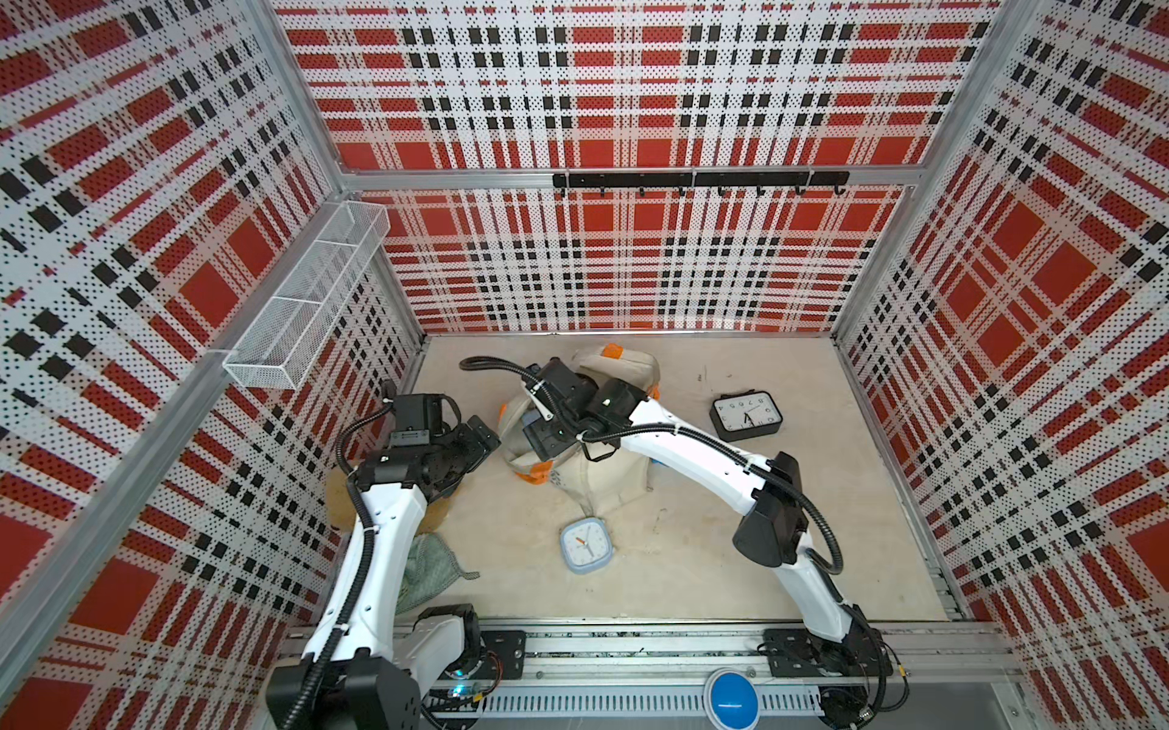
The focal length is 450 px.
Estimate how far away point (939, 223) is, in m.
0.901
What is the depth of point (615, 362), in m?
0.922
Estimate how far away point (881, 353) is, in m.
1.093
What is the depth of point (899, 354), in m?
1.030
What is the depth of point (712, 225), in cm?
102.9
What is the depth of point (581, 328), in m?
1.288
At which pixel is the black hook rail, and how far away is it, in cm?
(720, 179), 88.6 cm
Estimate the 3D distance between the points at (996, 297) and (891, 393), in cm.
34.2
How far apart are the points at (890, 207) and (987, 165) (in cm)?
19.9
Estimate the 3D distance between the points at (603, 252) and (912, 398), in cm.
77.7
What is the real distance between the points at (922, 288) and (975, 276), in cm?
13.4
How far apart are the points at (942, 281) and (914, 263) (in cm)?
9.9
